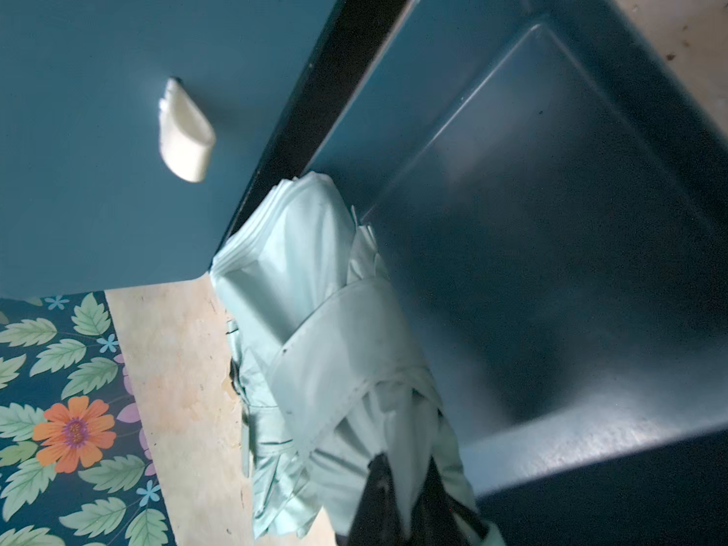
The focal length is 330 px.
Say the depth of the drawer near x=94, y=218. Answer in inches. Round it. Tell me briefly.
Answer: About 5 in.
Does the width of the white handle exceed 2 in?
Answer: no
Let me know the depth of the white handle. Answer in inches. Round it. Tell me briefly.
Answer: Maybe 4 in.
